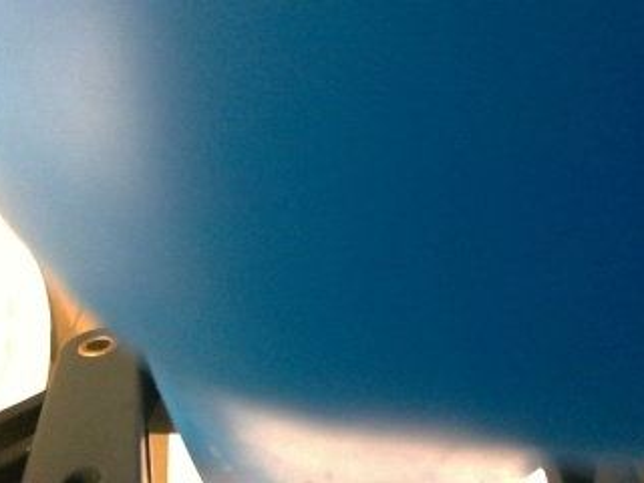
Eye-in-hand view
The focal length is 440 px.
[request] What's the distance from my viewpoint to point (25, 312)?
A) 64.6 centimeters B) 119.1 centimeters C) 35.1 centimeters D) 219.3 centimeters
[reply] C) 35.1 centimeters
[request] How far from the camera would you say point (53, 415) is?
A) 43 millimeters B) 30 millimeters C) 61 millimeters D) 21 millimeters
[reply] C) 61 millimeters
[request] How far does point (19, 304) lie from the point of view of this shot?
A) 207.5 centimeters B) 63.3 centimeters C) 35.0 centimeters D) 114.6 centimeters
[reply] C) 35.0 centimeters
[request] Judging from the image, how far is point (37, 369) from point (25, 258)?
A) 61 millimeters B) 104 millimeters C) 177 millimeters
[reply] B) 104 millimeters
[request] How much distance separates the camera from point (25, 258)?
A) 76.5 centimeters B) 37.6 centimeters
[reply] B) 37.6 centimeters
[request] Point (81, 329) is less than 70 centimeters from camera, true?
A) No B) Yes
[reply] B) Yes
